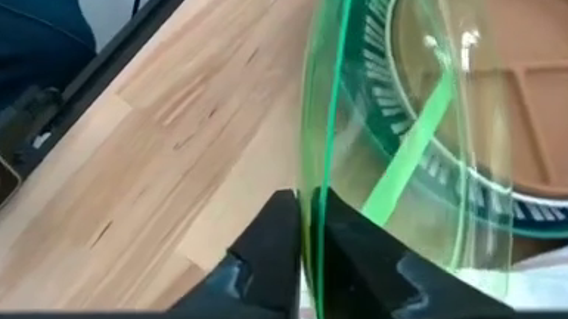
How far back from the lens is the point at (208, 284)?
approximately 6.5 cm
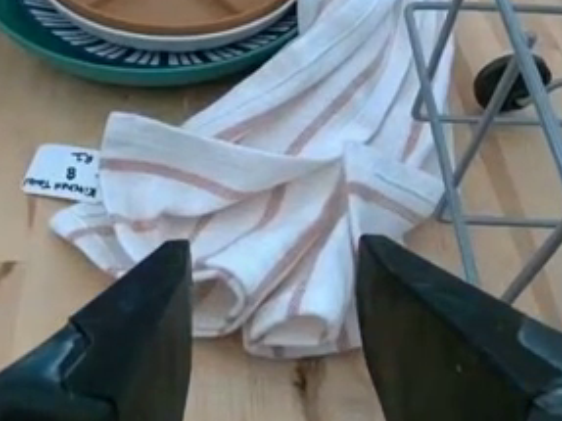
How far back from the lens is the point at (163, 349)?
approximately 7.7 cm
